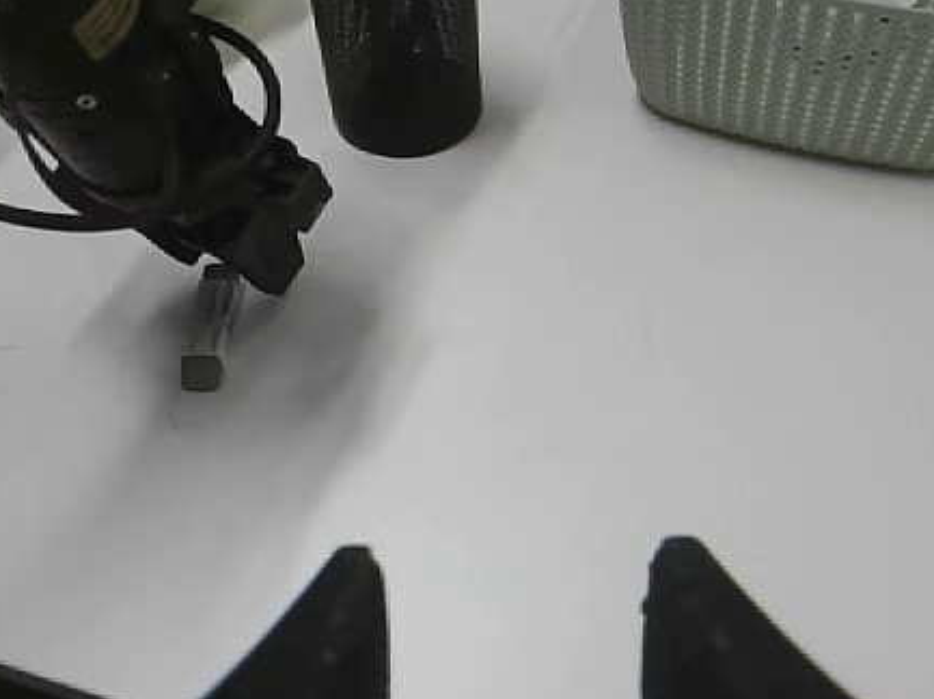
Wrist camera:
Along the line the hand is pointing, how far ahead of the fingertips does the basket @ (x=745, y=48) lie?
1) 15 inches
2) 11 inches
1
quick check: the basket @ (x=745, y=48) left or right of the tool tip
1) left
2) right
2
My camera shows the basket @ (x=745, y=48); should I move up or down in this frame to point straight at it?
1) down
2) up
2
